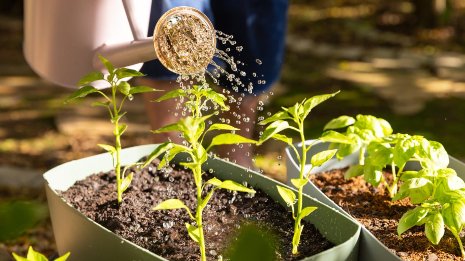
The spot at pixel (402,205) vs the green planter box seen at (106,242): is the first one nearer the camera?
no
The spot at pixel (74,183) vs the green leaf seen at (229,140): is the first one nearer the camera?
no
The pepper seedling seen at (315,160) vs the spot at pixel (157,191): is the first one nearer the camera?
yes
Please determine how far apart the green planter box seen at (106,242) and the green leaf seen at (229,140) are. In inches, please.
about 10.3 in
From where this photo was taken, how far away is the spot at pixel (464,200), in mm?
about 1156 mm
